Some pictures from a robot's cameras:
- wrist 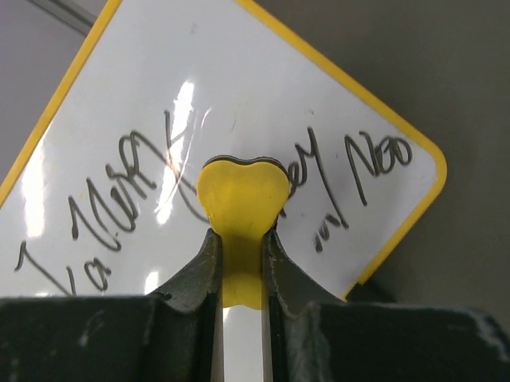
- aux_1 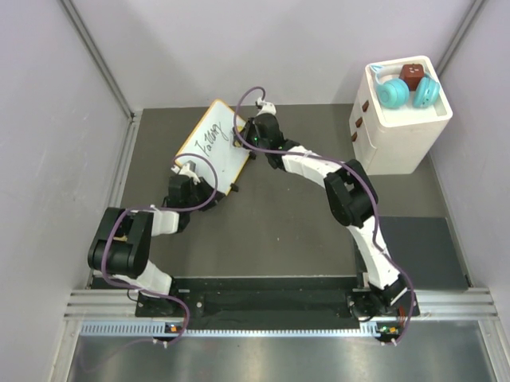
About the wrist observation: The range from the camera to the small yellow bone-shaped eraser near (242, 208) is 12.6cm.
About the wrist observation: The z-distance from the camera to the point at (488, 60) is 20.0cm.
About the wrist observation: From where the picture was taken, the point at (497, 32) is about 20.2cm away.
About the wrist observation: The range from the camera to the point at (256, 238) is 12.9cm.
